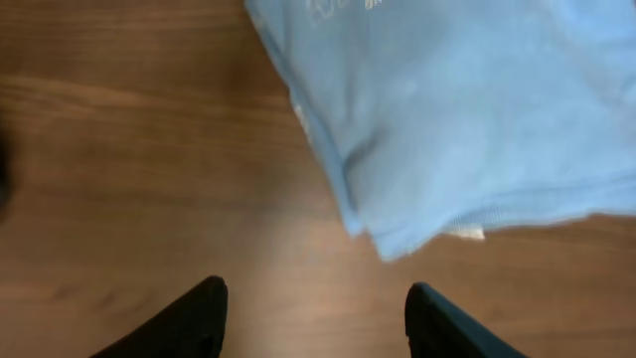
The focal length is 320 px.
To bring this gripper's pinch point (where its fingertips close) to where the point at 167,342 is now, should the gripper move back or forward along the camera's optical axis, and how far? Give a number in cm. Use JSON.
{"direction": "back", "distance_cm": 3.5}

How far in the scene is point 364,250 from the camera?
0.240 m

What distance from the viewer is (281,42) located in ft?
0.577

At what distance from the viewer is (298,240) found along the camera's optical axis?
0.773 feet

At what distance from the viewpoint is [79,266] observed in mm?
240

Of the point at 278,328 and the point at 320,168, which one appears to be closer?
the point at 320,168

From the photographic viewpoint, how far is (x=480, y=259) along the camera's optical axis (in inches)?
9.73

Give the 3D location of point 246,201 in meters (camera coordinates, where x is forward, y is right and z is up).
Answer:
(0.221, -0.049, -0.015)

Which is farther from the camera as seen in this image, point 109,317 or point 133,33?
point 109,317

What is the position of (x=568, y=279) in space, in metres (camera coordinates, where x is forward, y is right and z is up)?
(0.258, 0.202, -0.081)

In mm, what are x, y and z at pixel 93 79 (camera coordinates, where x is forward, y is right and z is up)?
(185, -131, 58)

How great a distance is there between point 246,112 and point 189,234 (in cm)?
10.0

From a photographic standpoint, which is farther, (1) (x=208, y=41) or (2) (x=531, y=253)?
(2) (x=531, y=253)

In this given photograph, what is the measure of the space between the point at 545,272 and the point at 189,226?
27.7 cm

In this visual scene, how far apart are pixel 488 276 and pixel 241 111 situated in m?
0.224

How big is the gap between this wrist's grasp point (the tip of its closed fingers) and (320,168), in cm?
12.4

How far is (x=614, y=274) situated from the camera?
0.845 ft

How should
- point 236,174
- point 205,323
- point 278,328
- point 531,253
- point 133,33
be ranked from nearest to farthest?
point 205,323 → point 133,33 → point 236,174 → point 531,253 → point 278,328

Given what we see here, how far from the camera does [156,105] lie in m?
0.193

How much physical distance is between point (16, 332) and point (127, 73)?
0.814 ft

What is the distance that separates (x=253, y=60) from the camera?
0.183m

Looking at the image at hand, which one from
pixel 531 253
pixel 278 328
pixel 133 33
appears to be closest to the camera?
pixel 133 33

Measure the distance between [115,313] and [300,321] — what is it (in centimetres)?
15.1

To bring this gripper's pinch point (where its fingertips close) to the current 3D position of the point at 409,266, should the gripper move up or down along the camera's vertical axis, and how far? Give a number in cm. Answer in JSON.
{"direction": "down", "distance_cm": 3.2}

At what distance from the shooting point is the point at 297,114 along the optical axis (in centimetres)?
19.7

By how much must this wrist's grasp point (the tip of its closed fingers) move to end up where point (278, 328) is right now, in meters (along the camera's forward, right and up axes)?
(0.177, -0.033, -0.092)

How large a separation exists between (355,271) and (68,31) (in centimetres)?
23.6
